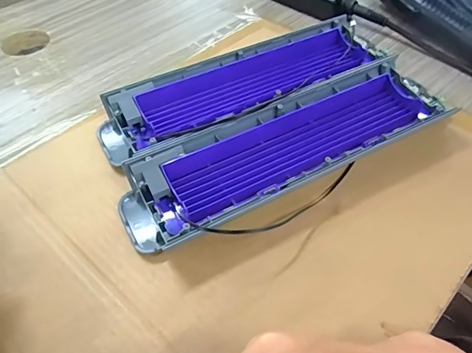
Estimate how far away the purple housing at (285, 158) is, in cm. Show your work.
Edge pixels: (120, 218), (420, 85)
Real size ≈ 27.4 cm
Size in pixels = √((420 - 120)² + (218 - 85)²) = 328 px
Focal length ≈ 410 px
Depth = focal length × real size / size in pixels = 410 × 27.4 / 328 = 34.2 cm
